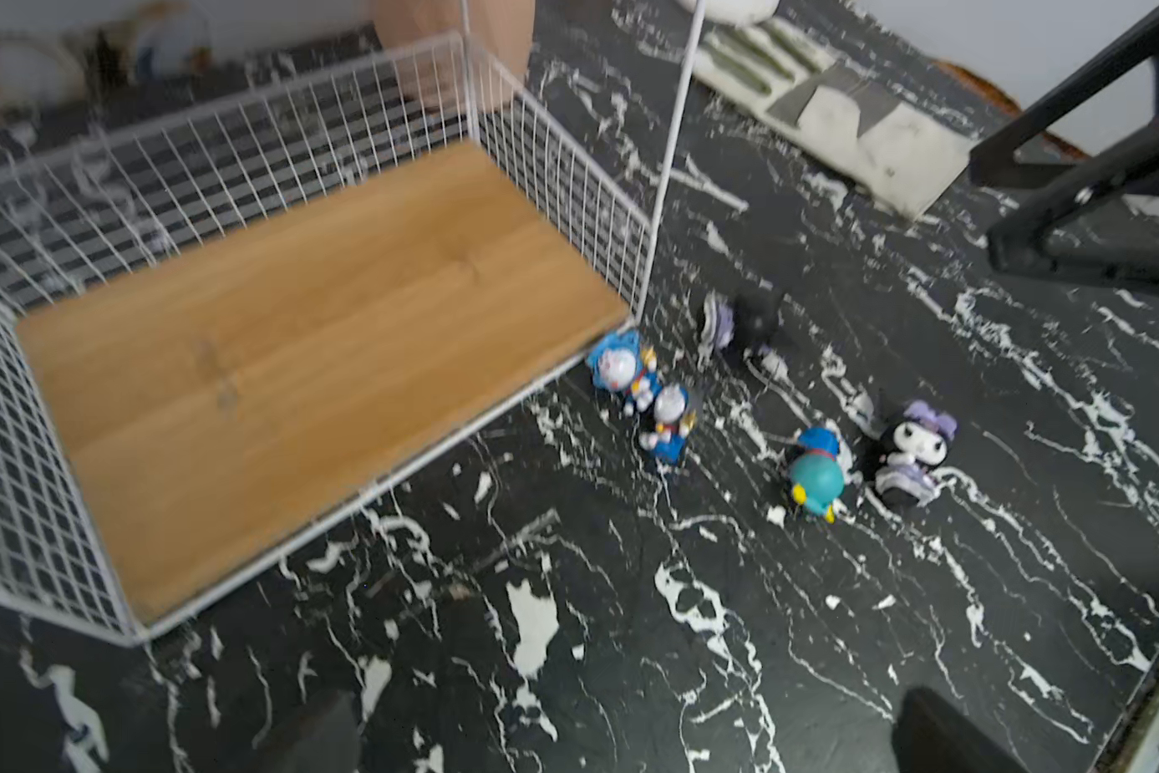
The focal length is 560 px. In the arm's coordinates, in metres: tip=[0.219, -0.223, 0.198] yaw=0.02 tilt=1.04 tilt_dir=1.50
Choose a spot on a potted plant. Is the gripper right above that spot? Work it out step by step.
Potted plant: pixel (430, 5)
Spot straight below the gripper: (563, 760)
Gap right in the picture ≈ -0.115 m
Gap up in the picture ≈ 0.387 m
Picture right, in the arm's axes = (cos(yaw), sin(yaw)) = (cos(0.02), sin(0.02)) = (1.000, 0.020)
Picture up, in the arm's axes = (-sin(yaw), cos(yaw)) = (-0.020, 1.000)
Move = gap right · picture right + gap up · picture up = -0.115 · (1.000, 0.020) + 0.387 · (-0.020, 1.000) = (-0.123, 0.385) m
Goal = tip + move = (0.219, -0.223) + (-0.123, 0.385) = (0.096, 0.162) m
Length of the move = √((-0.123)² + 0.385²) = 0.404 m
Lined up (within 0.02 m)? 0.404 ≥ 0.02, so no
